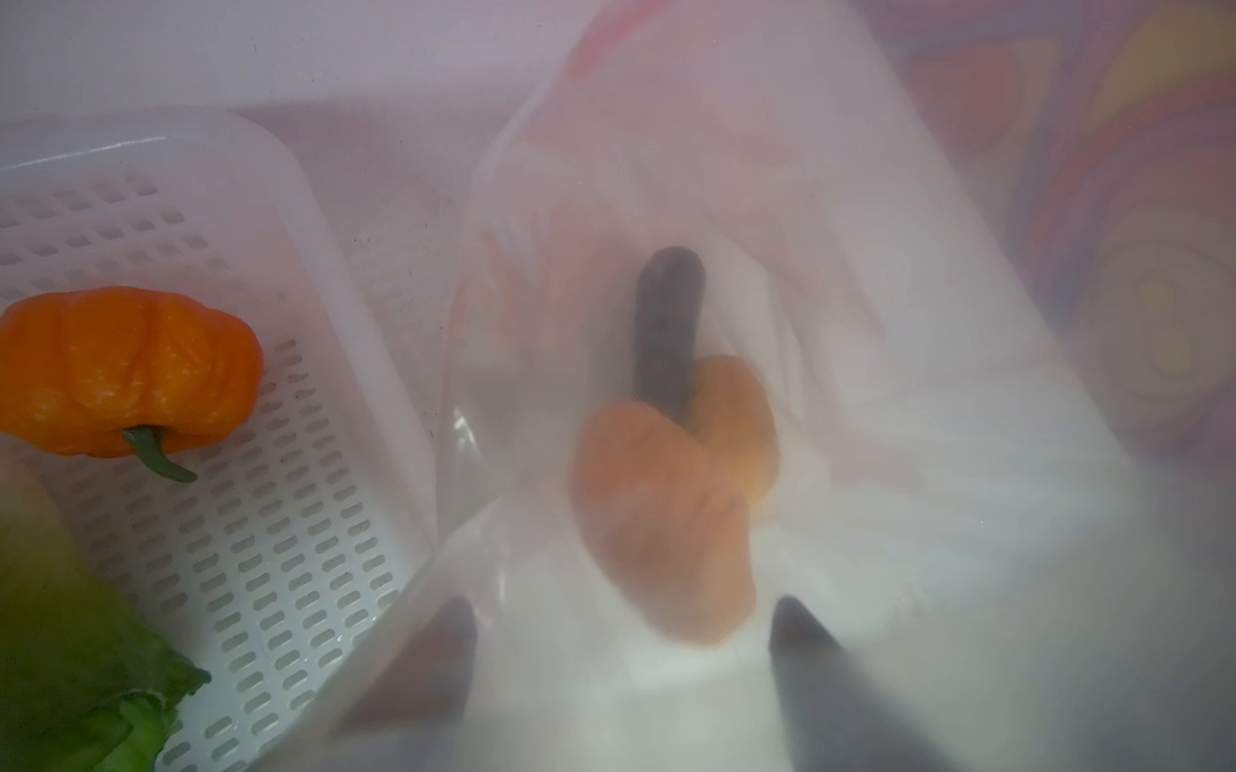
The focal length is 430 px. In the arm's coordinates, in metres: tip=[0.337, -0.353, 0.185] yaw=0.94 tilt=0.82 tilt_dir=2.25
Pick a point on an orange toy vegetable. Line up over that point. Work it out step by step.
Orange toy vegetable: pixel (131, 371)
Going straight down, the gripper lands at: (541, 569)
Error right in the image ≈ -0.164 m
Error up in the image ≈ 0.074 m
Image right, in the arm's axes = (cos(yaw), sin(yaw)) = (cos(0.94), sin(0.94)) = (0.590, 0.808)
Image up, in the arm's axes = (-sin(yaw), cos(yaw)) = (-0.808, 0.590)
Move = error right × image right + error up × image up = -0.164 × (0.590, 0.808) + 0.074 × (-0.808, 0.590) = (-0.157, -0.089) m
New position = tip + move = (0.337, -0.353) + (-0.157, -0.089) = (0.180, -0.442) m
Distance to move = √((-0.157)² + (-0.089)²) = 0.180 m
Lined up before moving (within 0.02 m)? 0.180 ≥ 0.02, so no
